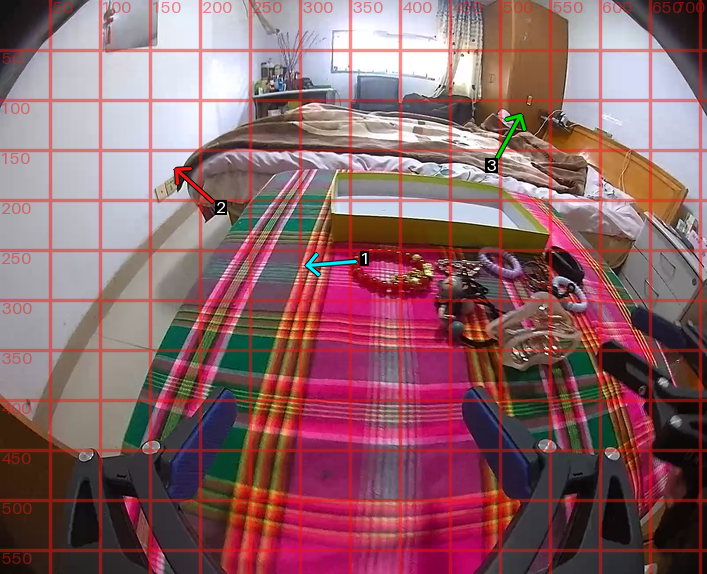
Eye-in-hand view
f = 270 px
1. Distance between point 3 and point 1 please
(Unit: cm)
Close to 240 centimetres.
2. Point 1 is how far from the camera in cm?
Roughly 26 centimetres from the viewpoint.
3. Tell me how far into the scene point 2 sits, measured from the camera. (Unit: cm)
Looks like 123 centimetres.
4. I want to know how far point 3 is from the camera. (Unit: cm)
The depth is 145 centimetres.
